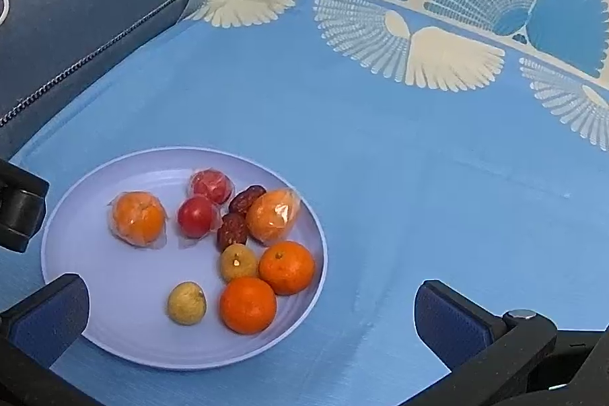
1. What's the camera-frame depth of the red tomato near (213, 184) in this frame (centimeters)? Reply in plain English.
The red tomato near (213, 184) is at a depth of 37.7 cm.
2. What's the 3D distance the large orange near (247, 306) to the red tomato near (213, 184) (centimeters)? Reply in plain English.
The red tomato near (213, 184) lies at a distance from the large orange near (247, 306) of about 10.8 cm.
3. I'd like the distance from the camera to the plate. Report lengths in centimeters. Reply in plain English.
In camera coordinates, the plate has a depth of 32.9 cm.
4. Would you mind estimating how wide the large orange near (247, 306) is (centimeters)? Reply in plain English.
Edge to edge, the large orange near (247, 306) spans 3.6 cm.
